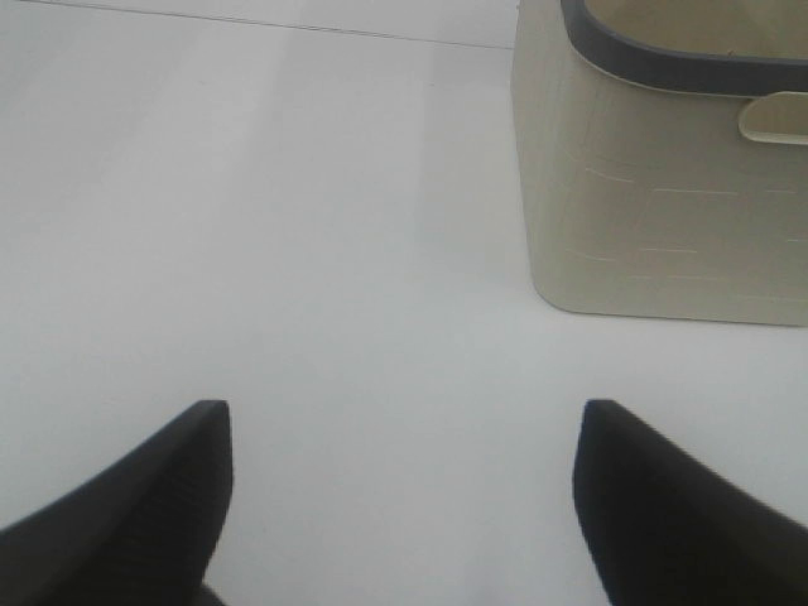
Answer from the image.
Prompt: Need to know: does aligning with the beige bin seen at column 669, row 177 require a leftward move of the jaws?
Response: No

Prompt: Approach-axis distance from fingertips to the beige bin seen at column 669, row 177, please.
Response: 234 millimetres

